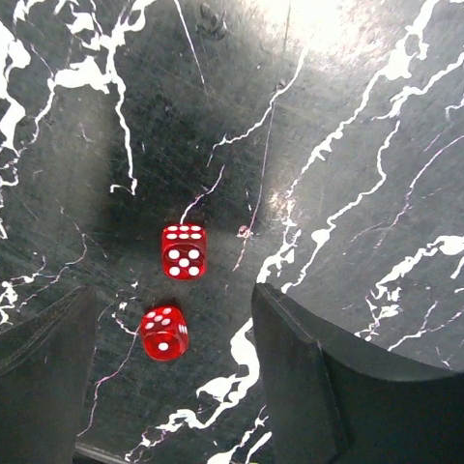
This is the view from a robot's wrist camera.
Relative to the gripper, how far over to the left or right is the red die at 184,236? I need it in m.
Answer: right by 0.004 m
how far ahead along the gripper direction is the red die at 184,236
I need it in m.
Answer: 0.025 m
